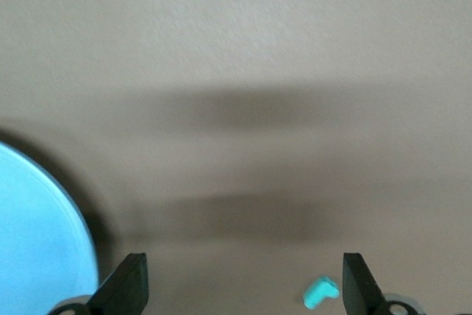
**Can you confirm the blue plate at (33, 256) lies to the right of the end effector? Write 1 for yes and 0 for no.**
0

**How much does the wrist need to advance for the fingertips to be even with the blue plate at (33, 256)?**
77mm

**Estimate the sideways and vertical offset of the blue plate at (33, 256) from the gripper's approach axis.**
152mm to the left, 34mm down

